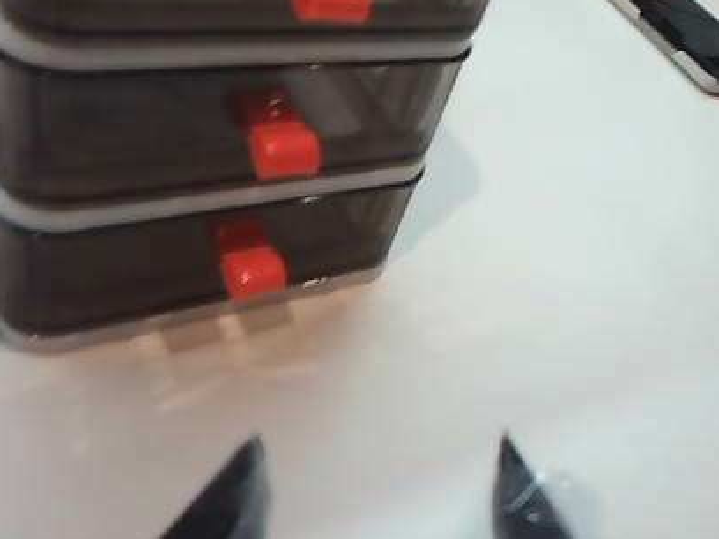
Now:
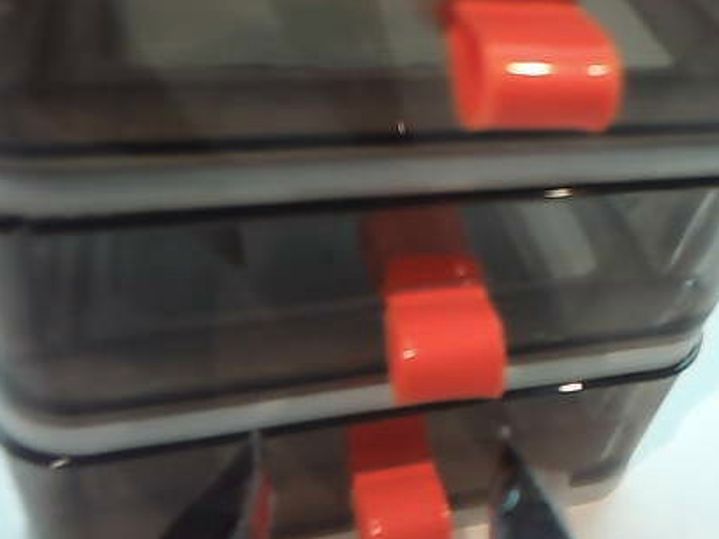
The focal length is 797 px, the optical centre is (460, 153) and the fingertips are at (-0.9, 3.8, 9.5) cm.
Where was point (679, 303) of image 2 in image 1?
[410, 144]
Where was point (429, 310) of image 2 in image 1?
[276, 131]
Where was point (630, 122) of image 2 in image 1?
[376, 26]
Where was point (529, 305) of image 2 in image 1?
[327, 139]
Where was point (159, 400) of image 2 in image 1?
[112, 195]
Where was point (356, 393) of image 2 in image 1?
[229, 193]
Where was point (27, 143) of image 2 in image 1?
[56, 28]
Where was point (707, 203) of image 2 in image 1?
[420, 77]
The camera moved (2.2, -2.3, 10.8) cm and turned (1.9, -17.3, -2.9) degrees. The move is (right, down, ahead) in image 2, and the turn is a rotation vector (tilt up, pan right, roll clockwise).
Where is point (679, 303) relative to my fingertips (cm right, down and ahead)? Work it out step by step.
Match in image 1: (410, 144)
Lens distortion: small
Without the rotation = (410, 144) rotated by (-1.9, 17.3, 2.9) degrees = (654, 174)
Disparity in y = 174 - 303 = -129 px
Pixels from centre = 174 - 153 = 21 px
Depth = (focal length * move down - pixels from centre * move ahead) / disparity = (797 * (-2.3) - 21 * 10.8) / (-129) = (-1833.1 - 226.8) / (-129) = -2059.9 / (-129) = 16.0 cm
Right of the camera = (x - centre x) * depth / focal length = (679 - 460) * 16.0 / 797 = 4.4 cm
Down from the camera = (y - centre y) * depth / focal length = (303 - 153) * 16.0 / 797 = 3.0 cm
From the fingertips = (right, down, depth) - fingertips = (4.4, 3.0, 16.0) - (-0.9, 3.8, 9.5) = (5.3, -0.8, 6.5) cm
Between the fingers? no
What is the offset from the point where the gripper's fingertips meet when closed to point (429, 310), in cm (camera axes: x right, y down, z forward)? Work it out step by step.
Match in image 1: (276, 131)
Lens distortion: small
Without the rotation = (276, 131) rotated by (-1.9, 17.3, 2.9) degrees = (521, 155)
Disparity in y = 155 - 310 = -155 px
Pixels from centre = 155 - 153 = 2 px
Depth = (focal length * move down - pixels from centre * move ahead) / disparity = (797 * (-2.3) - 2 * 10.8) / (-155) = (-1833.1 - 21.6) / (-155) = -1854.7 / (-155) = 12.0 cm
Right of the camera = (x - centre x) * depth / focal length = (429 - 460) * 12.0 / 797 = -0.5 cm
Down from the camera = (y - centre y) * depth / focal length = (310 - 153) * 12.0 / 797 = 2.4 cm
From the fingertips = (right, down, depth) - fingertips = (-0.5, 2.4, 12.0) - (-0.9, 3.8, 9.5) = (0.4, -1.4, 2.5) cm
Between the fingers? no
